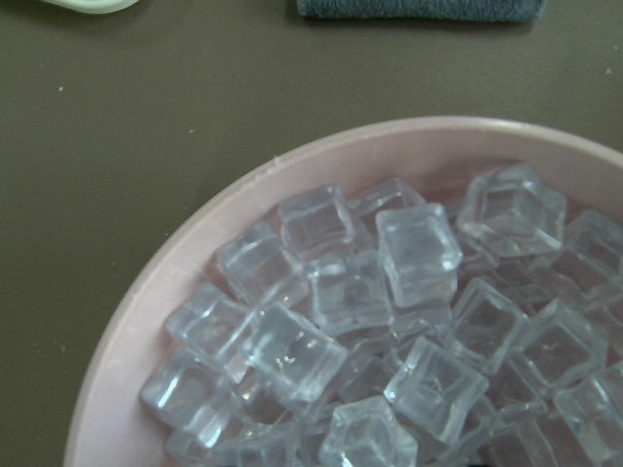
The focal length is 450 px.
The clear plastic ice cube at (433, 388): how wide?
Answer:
approximately 25 millimeters
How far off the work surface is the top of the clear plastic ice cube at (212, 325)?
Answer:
approximately 75 millimeters
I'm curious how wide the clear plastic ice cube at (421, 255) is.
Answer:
approximately 25 millimeters
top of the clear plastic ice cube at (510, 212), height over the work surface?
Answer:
approximately 86 millimeters
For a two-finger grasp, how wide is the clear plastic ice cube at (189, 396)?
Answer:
approximately 28 millimeters
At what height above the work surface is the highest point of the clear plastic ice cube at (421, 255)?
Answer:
approximately 82 millimeters
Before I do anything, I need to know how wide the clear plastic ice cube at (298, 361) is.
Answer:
approximately 29 millimeters
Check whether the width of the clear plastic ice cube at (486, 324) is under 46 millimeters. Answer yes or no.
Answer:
yes
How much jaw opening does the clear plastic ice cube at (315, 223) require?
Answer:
approximately 23 millimeters
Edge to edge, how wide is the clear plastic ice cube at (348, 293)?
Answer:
approximately 24 millimeters
